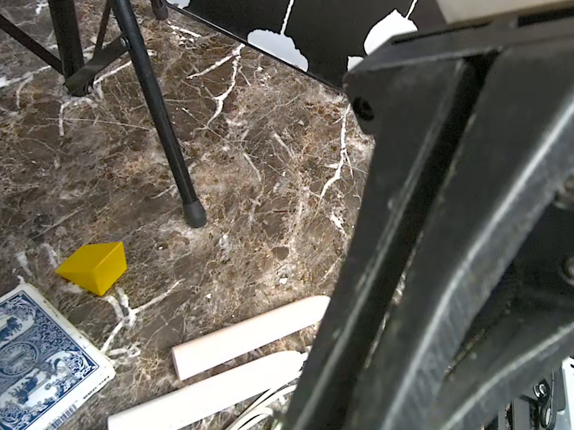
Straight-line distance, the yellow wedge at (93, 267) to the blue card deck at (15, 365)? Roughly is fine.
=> Somewhere around 7 centimeters.
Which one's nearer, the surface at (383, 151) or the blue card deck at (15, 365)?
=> I'd say the surface at (383, 151).
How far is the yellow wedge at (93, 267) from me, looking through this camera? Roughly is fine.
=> Estimated at 34 centimeters.
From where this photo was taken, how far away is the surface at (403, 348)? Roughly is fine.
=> I'd estimate 6 centimeters.
